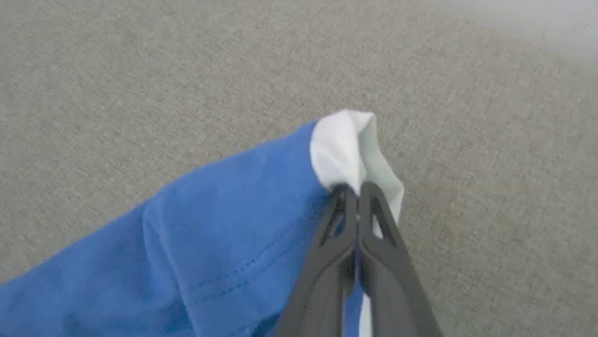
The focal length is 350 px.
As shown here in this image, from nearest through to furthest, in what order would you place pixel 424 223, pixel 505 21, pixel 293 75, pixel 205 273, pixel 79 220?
1. pixel 205 273
2. pixel 424 223
3. pixel 79 220
4. pixel 293 75
5. pixel 505 21

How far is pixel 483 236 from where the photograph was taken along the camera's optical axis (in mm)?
164

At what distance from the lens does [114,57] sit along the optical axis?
24.1 cm

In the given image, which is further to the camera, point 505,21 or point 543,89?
point 505,21

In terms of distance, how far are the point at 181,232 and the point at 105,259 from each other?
0.038 meters

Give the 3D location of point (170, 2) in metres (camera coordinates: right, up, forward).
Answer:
(-0.091, 0.118, 0.261)

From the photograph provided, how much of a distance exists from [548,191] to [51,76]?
302 mm

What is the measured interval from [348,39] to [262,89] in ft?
0.223

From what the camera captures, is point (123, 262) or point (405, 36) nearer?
point (123, 262)

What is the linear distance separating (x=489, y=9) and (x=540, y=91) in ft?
0.511

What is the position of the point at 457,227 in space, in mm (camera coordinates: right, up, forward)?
(78, -30, 167)

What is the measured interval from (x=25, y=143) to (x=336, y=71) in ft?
0.595

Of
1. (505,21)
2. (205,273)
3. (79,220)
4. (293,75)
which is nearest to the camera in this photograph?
(205,273)

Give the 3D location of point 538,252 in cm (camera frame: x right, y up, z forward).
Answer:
(11.6, -4.2, 15.8)

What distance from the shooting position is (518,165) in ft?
0.583

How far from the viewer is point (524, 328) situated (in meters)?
0.146

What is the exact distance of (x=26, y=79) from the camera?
24.2 centimetres

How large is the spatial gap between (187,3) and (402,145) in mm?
184

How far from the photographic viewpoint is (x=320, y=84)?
214 mm

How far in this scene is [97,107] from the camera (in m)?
0.224

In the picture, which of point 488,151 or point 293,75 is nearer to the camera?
point 488,151

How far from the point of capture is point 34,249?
19.3 centimetres

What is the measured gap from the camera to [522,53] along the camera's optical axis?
21.1 cm
